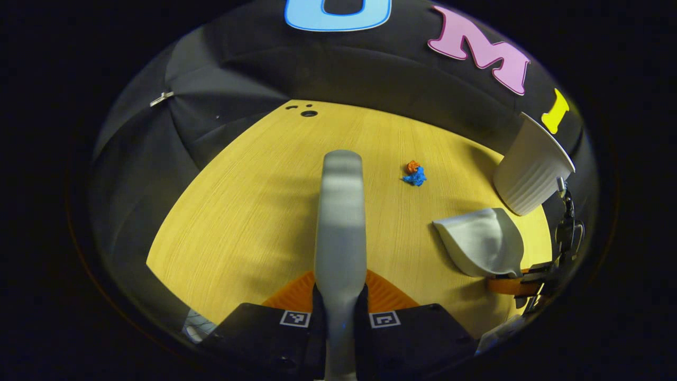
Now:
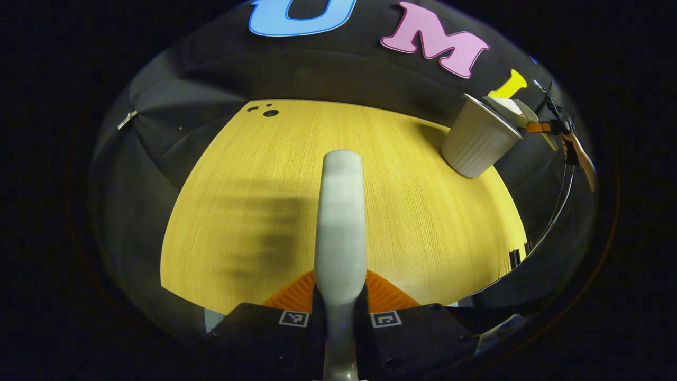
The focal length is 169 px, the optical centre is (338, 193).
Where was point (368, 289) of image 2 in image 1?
on the gripper
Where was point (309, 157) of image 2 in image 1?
hidden
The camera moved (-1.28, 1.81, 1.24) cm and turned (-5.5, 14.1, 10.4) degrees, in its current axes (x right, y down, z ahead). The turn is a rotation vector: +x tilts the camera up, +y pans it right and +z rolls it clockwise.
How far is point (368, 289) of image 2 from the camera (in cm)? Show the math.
Same point in image 1: it moves with the camera, so can't triangulate
Depth by eye ≈ 10.3 cm
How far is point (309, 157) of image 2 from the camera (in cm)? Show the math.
Same point in image 1: hidden, so can't triangulate
Depth by eye ≈ 37.6 cm
